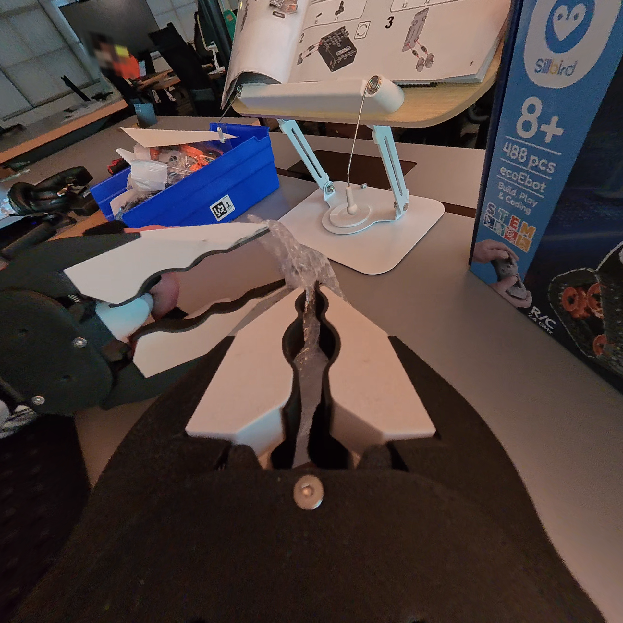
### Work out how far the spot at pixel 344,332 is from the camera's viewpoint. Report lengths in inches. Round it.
4 in

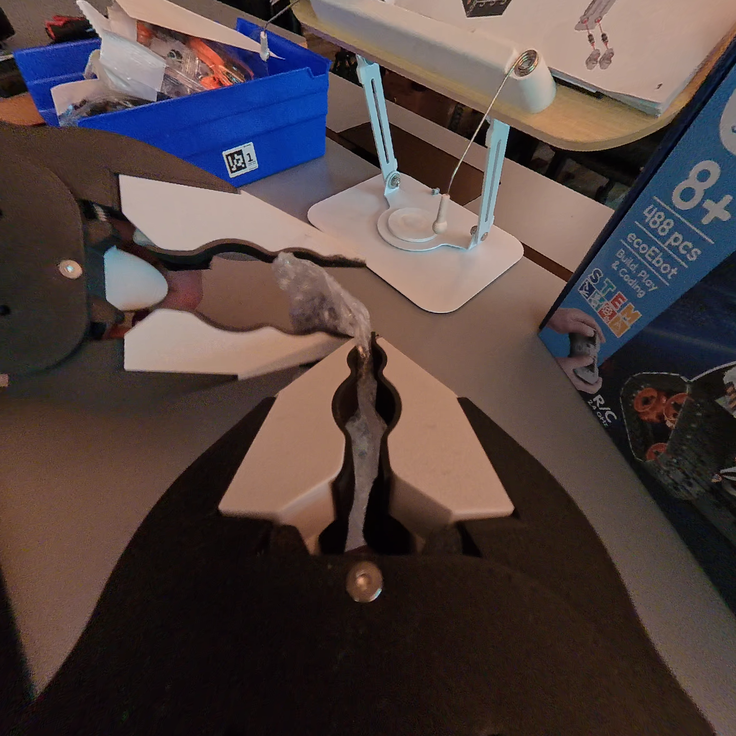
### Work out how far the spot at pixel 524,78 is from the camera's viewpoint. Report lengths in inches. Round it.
6 in

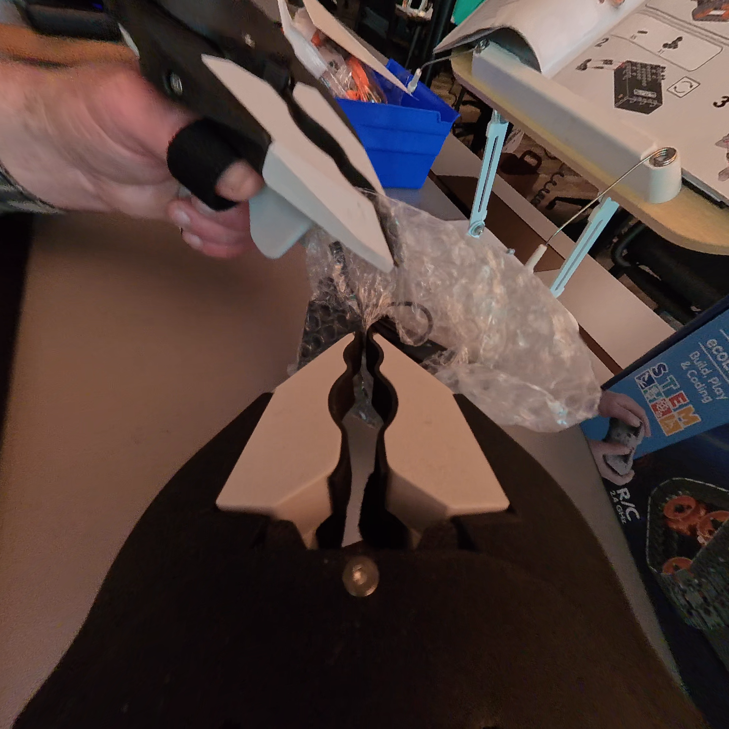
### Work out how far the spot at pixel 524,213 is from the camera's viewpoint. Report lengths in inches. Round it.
21 in

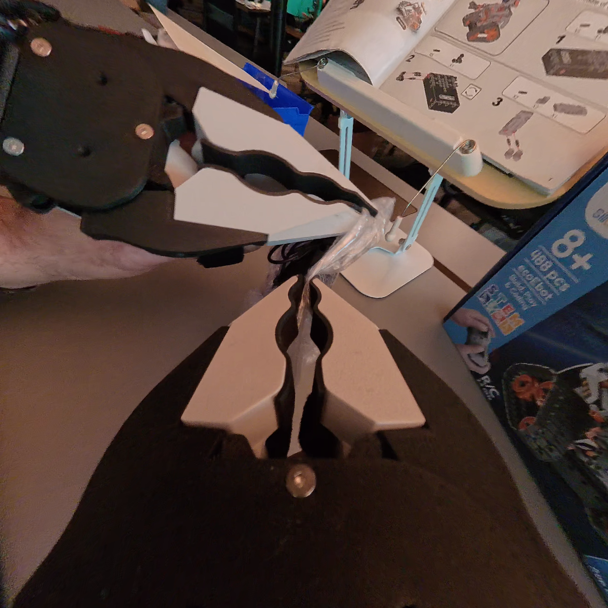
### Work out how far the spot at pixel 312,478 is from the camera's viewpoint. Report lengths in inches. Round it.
2 in

